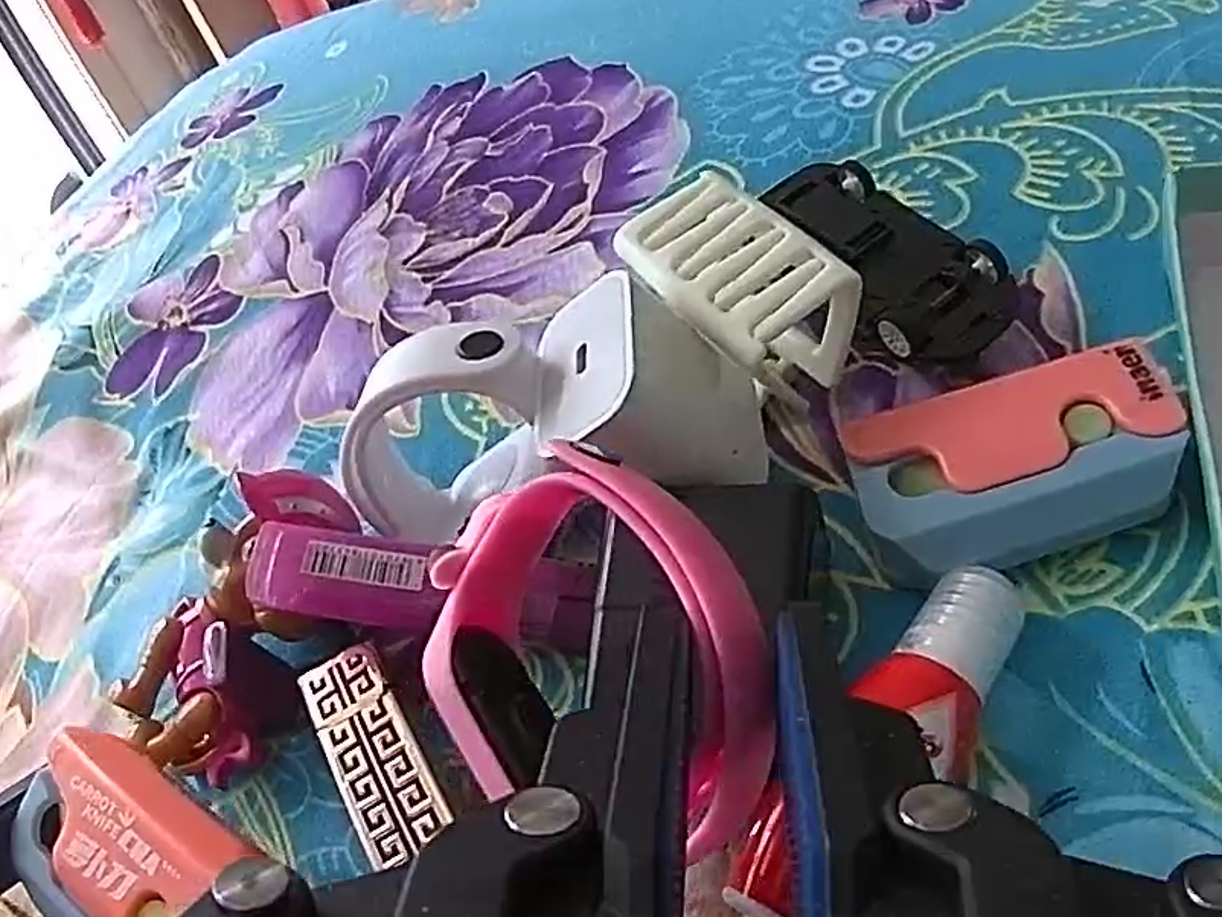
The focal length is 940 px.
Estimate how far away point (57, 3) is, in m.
1.113
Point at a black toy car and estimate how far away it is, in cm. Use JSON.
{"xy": [892, 244], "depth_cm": 22.3}
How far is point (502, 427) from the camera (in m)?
0.239
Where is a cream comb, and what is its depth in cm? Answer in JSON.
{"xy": [739, 256], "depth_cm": 19.8}
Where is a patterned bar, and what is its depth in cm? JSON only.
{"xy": [372, 744], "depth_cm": 16.9}
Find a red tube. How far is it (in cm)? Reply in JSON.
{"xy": [921, 669], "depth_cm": 15.2}
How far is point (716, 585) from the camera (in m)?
0.124
